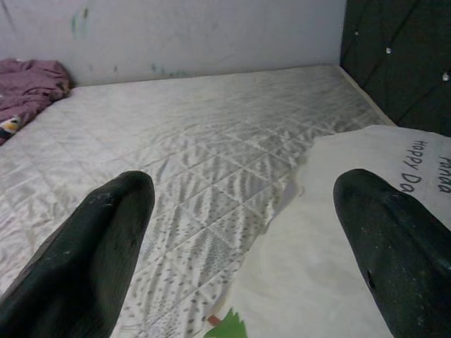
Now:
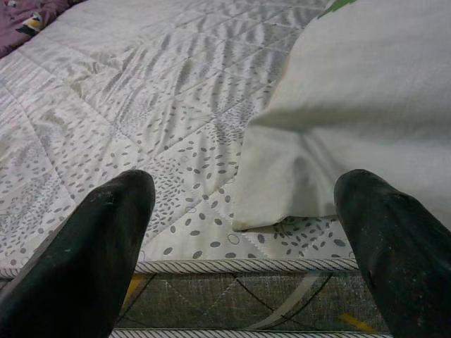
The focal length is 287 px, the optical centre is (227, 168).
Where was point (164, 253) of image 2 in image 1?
out of view
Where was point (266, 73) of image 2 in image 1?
[199, 272]
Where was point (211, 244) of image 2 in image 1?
out of view
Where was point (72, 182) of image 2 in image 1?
out of view
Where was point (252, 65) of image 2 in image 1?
[191, 256]
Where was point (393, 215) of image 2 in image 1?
on the gripper
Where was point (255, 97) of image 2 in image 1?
[183, 309]
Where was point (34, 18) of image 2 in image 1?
[12, 121]
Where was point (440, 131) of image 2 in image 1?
out of view
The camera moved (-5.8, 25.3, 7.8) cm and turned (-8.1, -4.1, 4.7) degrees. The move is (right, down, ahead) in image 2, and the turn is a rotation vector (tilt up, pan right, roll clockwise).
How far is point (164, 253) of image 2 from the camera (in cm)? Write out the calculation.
In image 1: out of view, so can't triangulate
Depth by eye ≈ 24.6 cm
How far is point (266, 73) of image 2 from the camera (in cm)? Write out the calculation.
In image 1: (199, 272)
Lens distortion: small
Without the rotation = (199, 272) rotated by (8.1, 4.1, -4.7) degrees = (227, 229)
Parallax in y = 229 − 73 = 156 px
Pixels from centre = 229 − 168 = 61 px
Depth = (focal length × move down − pixels from centre × move ahead) ÷ parallax = (287 × 25.3 − 61 × 7.8) ÷ 156 = (7261.1 − 475.8) ÷ 156 = 6785.3 ÷ 156 = 43.5 cm
